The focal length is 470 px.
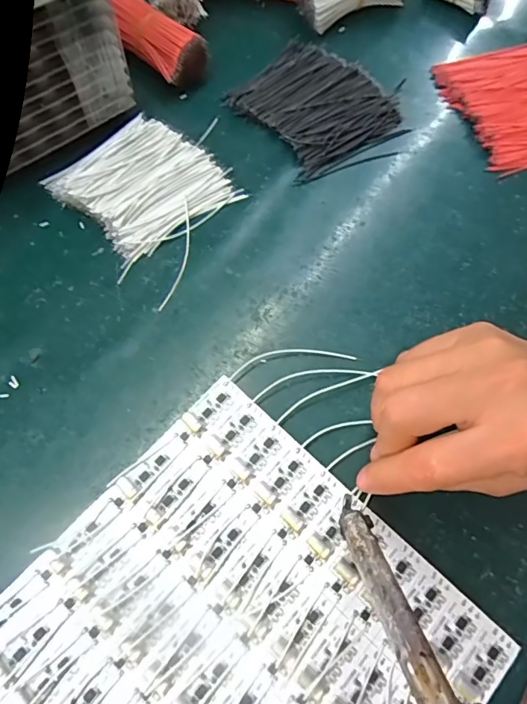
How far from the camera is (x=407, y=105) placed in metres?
0.350

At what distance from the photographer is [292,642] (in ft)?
0.725

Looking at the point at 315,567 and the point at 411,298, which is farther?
the point at 411,298

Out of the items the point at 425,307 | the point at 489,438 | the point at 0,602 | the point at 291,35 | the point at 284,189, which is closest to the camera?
the point at 489,438

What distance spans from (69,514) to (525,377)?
222 mm

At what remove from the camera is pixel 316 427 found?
262 mm

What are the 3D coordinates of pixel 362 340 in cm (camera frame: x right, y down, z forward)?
(6.0, -0.7, 28.3)

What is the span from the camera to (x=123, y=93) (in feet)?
1.069

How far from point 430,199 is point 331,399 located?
15.9cm

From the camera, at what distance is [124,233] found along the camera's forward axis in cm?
29.8

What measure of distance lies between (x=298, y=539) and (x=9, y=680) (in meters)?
0.144

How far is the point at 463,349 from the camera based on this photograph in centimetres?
21.3

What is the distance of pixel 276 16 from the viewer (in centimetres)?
38.3

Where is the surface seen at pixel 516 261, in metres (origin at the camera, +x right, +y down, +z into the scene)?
(0.164, -0.059, 0.305)

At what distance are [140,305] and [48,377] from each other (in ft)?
0.220

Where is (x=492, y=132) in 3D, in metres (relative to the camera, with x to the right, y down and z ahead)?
(0.162, -0.155, 0.333)

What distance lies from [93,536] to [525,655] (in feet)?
0.714

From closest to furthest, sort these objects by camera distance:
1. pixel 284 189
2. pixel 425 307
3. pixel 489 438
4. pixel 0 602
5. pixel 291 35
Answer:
pixel 489 438 → pixel 0 602 → pixel 425 307 → pixel 284 189 → pixel 291 35

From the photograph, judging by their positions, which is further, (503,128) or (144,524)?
(503,128)

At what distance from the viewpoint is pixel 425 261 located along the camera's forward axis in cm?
30.3

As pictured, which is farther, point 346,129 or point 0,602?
point 346,129

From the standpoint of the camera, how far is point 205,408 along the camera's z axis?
0.259 meters

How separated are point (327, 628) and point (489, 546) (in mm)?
93
